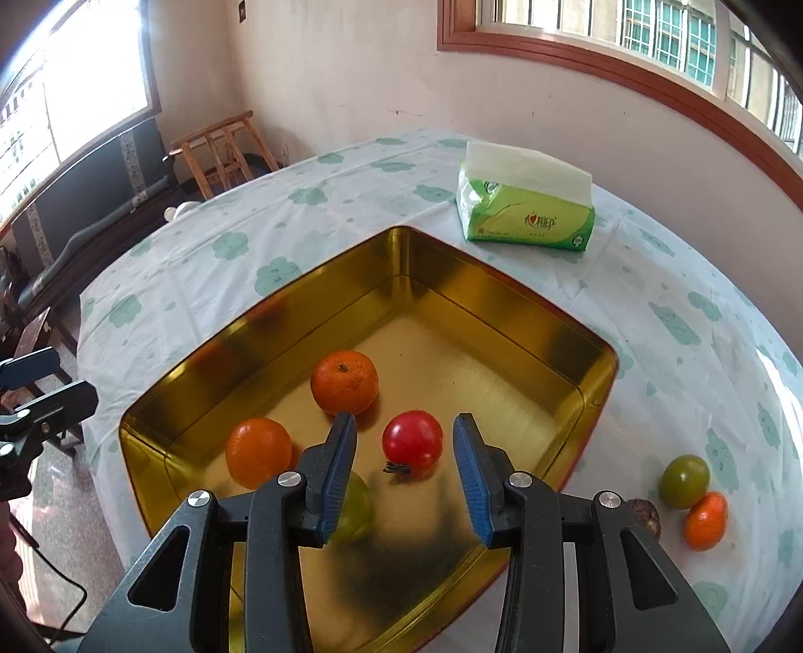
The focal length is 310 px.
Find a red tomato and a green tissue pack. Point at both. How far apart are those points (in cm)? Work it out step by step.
Red tomato: pixel (414, 434), depth ≈ 14.1 cm
Green tissue pack: pixel (514, 193), depth ≈ 24.5 cm
Difference across the image ≈ 20.1 cm
Depth difference = 24.5 - 14.1 = 10.4 cm
Distance = √(difference across the image² + depth difference²) = √(20.1² + 10.4²) = 22.6 cm
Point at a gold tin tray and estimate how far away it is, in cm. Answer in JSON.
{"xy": [455, 336], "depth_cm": 21.1}
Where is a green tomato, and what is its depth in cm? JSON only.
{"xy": [355, 522], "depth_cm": 11.8}
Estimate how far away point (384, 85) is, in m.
0.844
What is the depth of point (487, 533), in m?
0.067
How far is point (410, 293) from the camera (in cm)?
23.6
